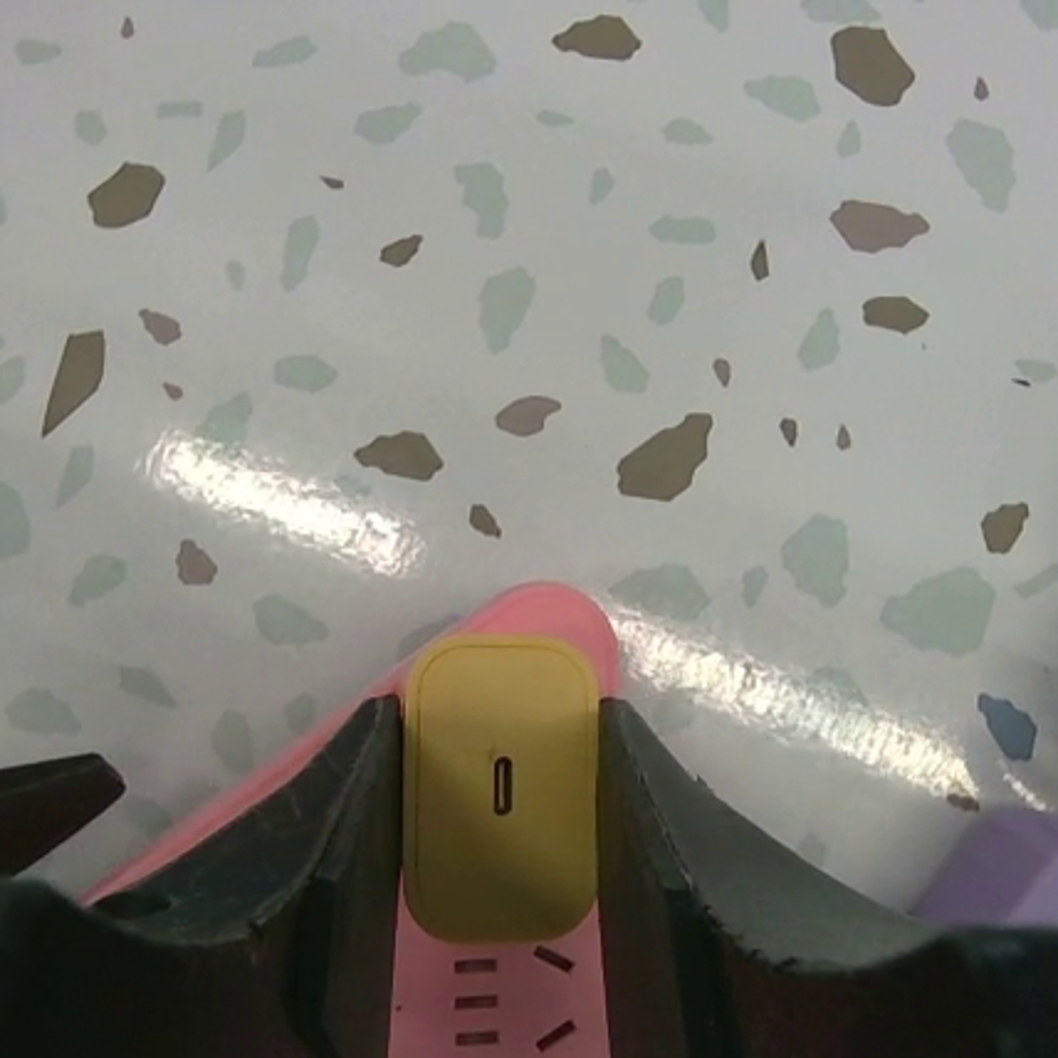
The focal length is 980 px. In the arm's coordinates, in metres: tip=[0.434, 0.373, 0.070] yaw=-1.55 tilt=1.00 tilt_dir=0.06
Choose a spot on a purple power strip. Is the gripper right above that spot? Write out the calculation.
Purple power strip: at (1019, 871)
Where the gripper would land: (499, 725)
Error right in the picture ~ 0.090 m
Error up in the picture ~ -0.027 m
Picture right, in the arm's axes = (cos(yaw), sin(yaw)) = (cos(-1.55), sin(-1.55)) = (0.021, -1.000)
Picture up, in the arm's axes = (-sin(yaw), cos(yaw)) = (1.000, 0.021)
Move = error right * picture right + error up * picture up = 0.090 * (0.021, -1.000) + (-0.027) * (1.000, 0.021) = (-0.025, -0.091) m
Goal = tip + move = (0.434, 0.373) + (-0.025, -0.091) = (0.409, 0.282) m
Distance to move = sqrt((-0.025)**2 + (-0.091)**2) = 0.094 m
Lined up (within 0.02 m)? 0.094 >= 0.02, so no
